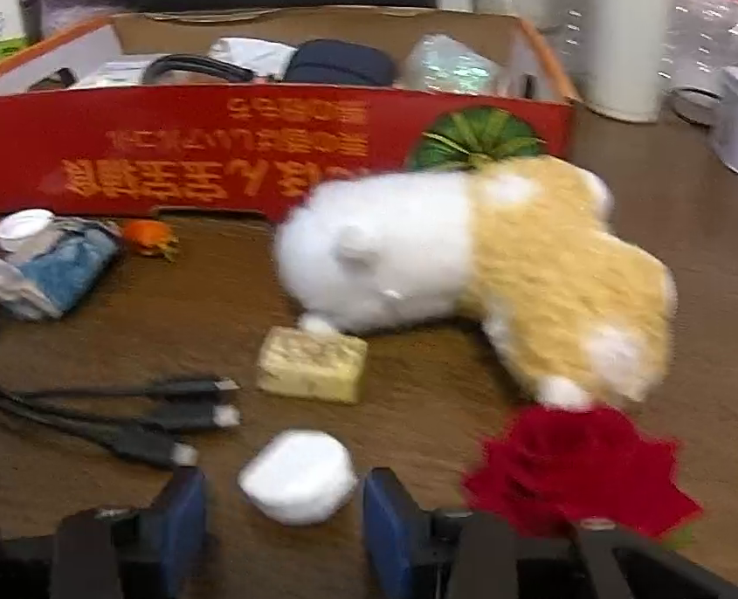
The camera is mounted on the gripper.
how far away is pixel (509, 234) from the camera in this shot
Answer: 20.3 cm
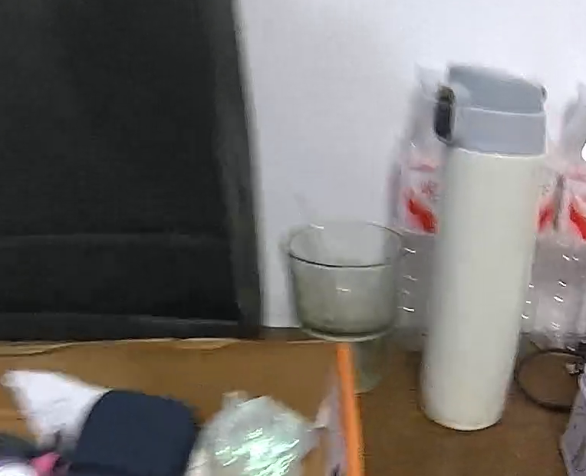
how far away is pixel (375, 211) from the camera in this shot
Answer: 47.0 cm
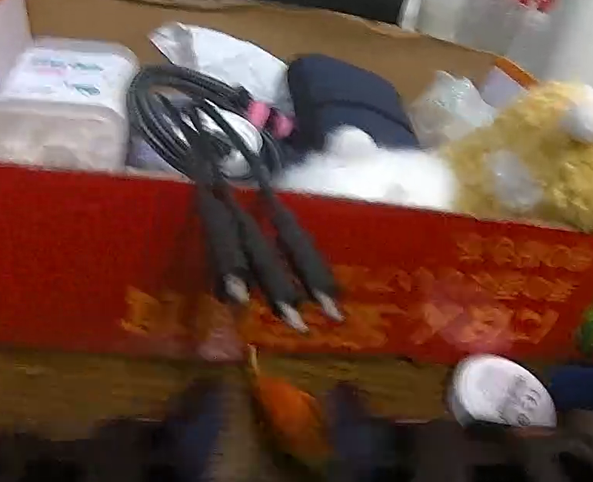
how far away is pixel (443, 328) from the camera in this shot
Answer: 19.0 cm
